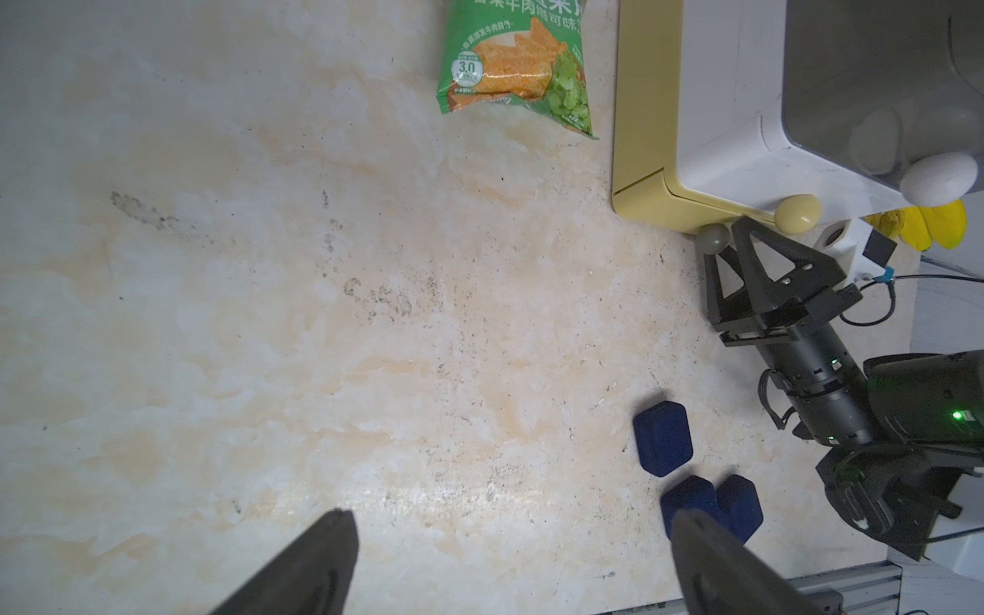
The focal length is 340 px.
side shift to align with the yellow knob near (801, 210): Right 22.6 centimeters.
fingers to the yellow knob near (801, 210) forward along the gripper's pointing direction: 20.7 centimeters.
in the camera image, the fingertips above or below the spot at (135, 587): Above.
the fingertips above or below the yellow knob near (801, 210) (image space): Below.
